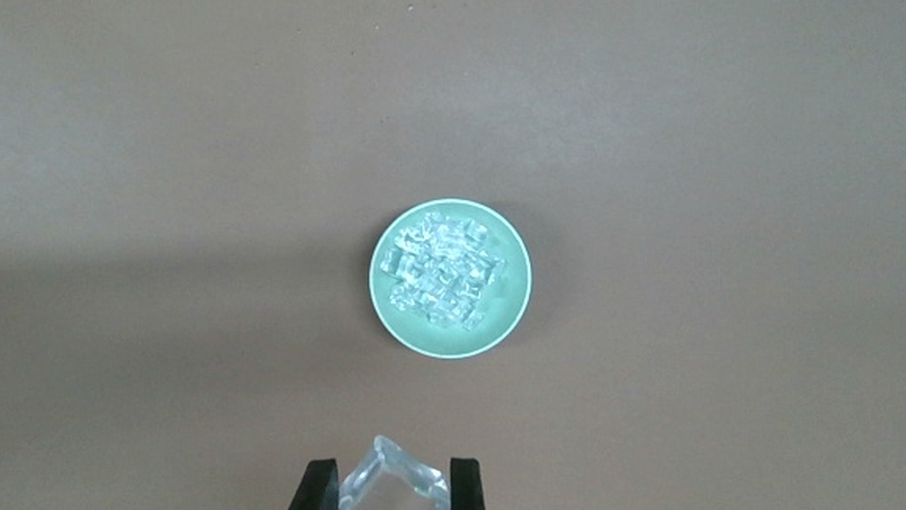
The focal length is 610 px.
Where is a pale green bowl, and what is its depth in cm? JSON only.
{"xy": [503, 299], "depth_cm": 53.7}
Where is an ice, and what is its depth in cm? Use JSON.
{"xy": [395, 496], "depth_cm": 17.1}
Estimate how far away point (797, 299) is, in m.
0.562
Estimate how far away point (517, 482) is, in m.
0.590
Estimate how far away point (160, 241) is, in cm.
55.2
